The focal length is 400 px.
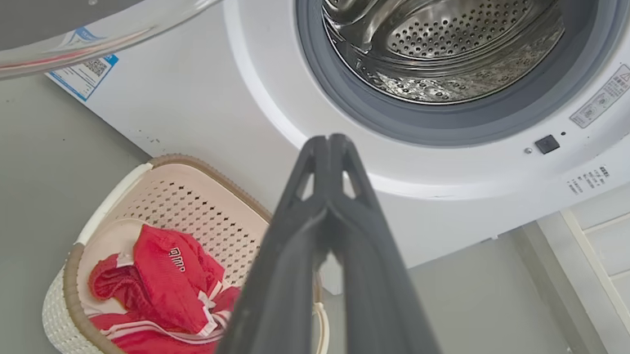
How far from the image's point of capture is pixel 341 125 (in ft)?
1.70

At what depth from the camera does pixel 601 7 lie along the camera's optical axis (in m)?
0.36

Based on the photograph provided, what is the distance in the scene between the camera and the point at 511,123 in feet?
1.55

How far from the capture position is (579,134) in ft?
1.53

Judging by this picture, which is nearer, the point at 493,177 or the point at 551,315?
the point at 493,177

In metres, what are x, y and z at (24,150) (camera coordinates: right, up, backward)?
(-0.380, 0.036, -0.533)

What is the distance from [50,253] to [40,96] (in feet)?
0.75

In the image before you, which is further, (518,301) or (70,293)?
(518,301)

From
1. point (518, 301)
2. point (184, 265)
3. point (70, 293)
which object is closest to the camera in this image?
point (70, 293)

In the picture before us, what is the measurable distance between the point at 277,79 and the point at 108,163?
29.4 cm

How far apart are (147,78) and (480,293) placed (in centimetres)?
113.7

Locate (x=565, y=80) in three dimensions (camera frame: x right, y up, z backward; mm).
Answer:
(282, 107, -424)

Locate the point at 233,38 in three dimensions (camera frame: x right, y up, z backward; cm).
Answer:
(-9.7, 16.3, -45.8)

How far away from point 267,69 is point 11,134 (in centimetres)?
34.7

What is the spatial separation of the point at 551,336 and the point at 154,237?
1.52 m

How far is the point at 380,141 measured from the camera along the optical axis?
0.53 m

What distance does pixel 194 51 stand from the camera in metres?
0.48

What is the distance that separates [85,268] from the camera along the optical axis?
0.50 metres

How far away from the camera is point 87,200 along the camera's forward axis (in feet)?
1.84

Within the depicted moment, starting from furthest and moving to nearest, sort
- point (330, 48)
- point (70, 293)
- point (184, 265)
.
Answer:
point (184, 265)
point (330, 48)
point (70, 293)

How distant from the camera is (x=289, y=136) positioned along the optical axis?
537 mm

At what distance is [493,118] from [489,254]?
1080mm
